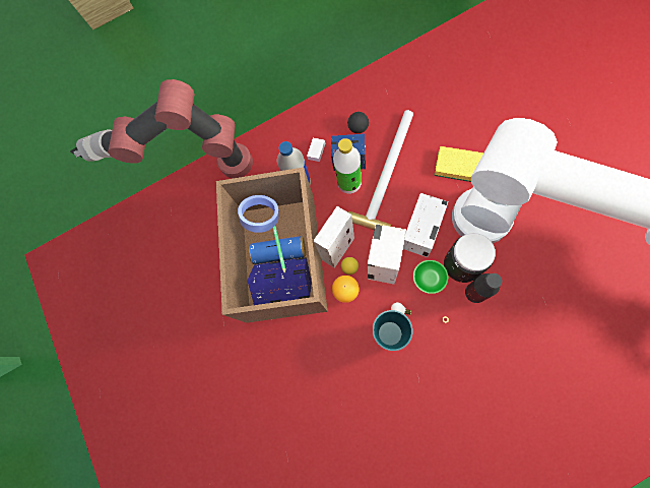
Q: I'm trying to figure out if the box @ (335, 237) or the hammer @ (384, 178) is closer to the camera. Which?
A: The box is in front.
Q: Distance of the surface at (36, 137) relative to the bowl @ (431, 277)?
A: Somewhere around 79.3 in.
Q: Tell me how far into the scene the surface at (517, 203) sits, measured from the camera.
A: Roughly 29.0 in from the viewpoint.
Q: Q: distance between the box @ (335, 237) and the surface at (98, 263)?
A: The distance is about 26.2 in.
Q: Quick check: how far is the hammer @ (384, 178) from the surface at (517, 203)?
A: That's roughly 14.3 in.
